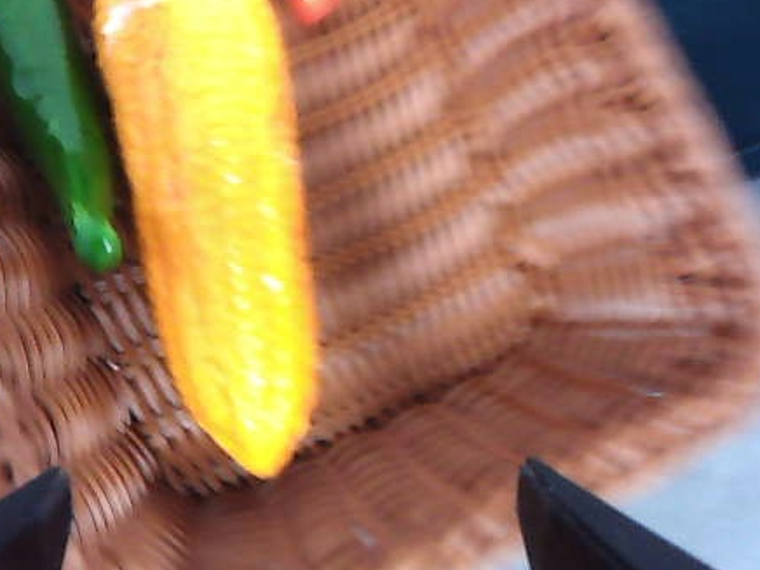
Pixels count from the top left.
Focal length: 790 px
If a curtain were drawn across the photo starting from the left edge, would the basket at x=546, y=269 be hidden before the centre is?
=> No
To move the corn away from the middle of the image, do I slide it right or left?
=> Left
